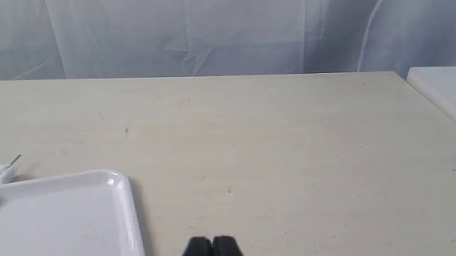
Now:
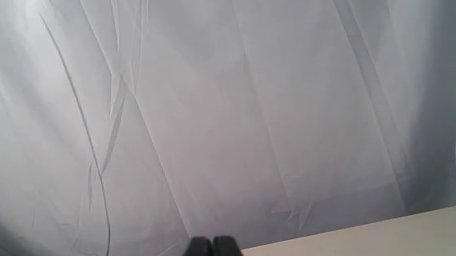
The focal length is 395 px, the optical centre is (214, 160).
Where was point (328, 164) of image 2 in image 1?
[240, 2]
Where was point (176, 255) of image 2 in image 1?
[44, 79]
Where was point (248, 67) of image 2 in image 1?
out of view
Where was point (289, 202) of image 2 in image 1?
[188, 41]
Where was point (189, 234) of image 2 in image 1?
[63, 55]
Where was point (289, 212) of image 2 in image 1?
[185, 52]
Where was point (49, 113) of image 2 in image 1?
out of view
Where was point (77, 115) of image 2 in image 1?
out of view
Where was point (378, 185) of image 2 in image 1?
[284, 41]
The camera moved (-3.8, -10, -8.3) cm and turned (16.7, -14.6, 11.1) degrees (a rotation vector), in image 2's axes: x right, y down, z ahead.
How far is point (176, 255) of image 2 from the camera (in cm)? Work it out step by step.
Match in image 1: (44, 79)
Lens distortion: small
With the camera's turn undone = (44, 79) rotated by (-16.7, 14.6, -11.1) degrees = (154, 219)
Shift in y = 219 - 255 = -36 px
Pixels from centre = 219 - 160 = 59 px
Depth = (focal length × move down - pixels from centre × move ahead) / shift = (395 × (-10) - 59 × (-8.3)) / (-36) = (-3950 - (-489.7)) / (-36) = -3460.3 / (-36) = 96.1 cm
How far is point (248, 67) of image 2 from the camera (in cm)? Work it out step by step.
Match in image 1: out of view, so can't triangulate
Estimated depth ≈ 77.0 cm
